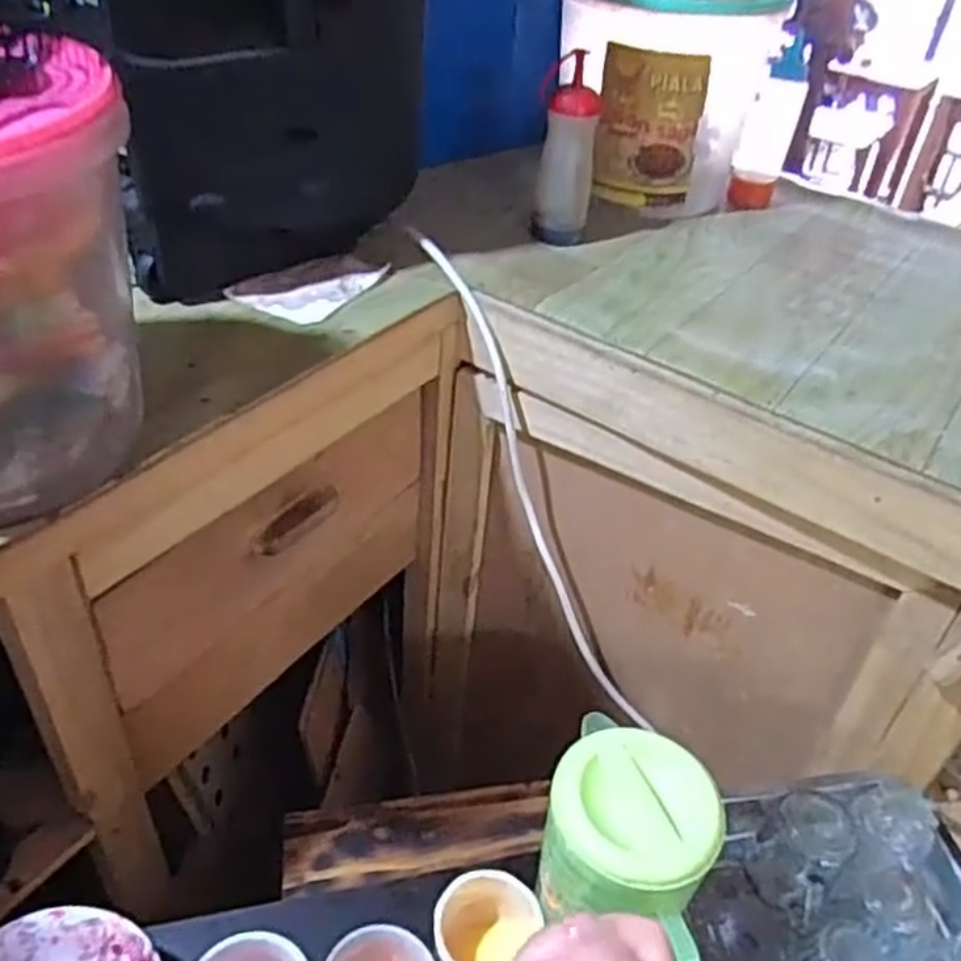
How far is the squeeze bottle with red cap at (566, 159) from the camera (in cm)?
92.2
